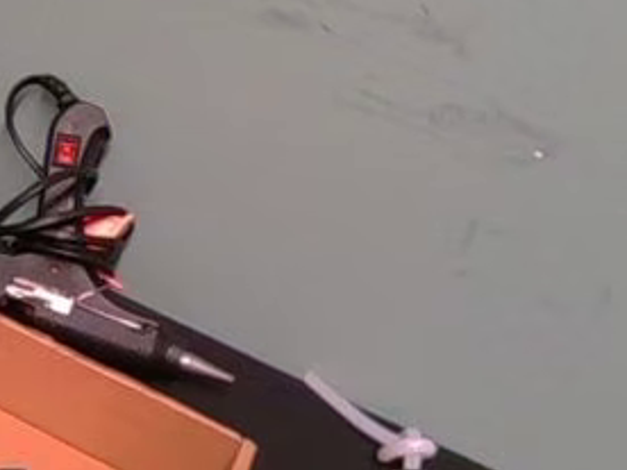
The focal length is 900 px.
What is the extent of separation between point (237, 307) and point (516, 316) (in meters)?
0.13

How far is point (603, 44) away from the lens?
0.36m

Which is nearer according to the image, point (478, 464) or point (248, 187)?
point (248, 187)

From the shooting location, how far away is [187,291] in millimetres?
441

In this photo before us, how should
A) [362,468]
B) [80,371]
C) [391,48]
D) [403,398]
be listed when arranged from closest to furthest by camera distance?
[80,371]
[391,48]
[362,468]
[403,398]

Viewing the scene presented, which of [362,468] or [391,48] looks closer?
[391,48]

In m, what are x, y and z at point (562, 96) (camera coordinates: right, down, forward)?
(0.097, -0.055, 0.374)

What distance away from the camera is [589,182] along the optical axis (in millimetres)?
384

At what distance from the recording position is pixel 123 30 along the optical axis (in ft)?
1.30

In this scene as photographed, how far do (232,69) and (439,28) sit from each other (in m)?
0.09

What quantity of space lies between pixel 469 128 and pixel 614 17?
0.07m

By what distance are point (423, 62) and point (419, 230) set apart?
7.4cm

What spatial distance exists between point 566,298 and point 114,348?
0.20m

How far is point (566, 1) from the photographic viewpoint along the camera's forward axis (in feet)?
1.18

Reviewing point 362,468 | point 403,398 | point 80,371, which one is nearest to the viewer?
point 80,371

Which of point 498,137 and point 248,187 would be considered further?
point 248,187

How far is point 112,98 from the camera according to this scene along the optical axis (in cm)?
40.9

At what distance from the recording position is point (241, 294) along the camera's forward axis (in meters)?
0.43

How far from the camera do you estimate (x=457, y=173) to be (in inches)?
15.48

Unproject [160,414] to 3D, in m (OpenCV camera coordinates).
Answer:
(-0.058, 0.067, 0.331)

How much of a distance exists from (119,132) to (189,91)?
42mm

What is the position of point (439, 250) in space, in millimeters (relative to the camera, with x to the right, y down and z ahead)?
(54, 7, 408)

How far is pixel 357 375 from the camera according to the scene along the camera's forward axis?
44.0cm
